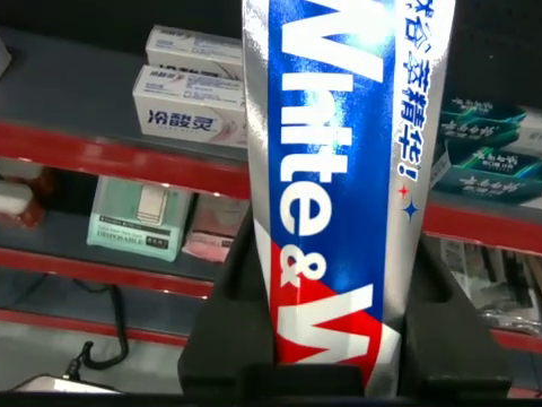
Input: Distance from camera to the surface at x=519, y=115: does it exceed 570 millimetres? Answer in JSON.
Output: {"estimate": false}
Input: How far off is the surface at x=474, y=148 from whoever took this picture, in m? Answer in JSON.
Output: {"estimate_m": 0.40}
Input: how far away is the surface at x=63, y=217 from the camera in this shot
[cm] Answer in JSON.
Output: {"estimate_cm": 79}
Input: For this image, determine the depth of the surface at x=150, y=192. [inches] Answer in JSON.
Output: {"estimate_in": 29}
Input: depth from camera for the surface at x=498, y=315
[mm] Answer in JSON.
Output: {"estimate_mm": 770}
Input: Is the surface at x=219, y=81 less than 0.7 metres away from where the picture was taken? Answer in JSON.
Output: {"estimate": true}
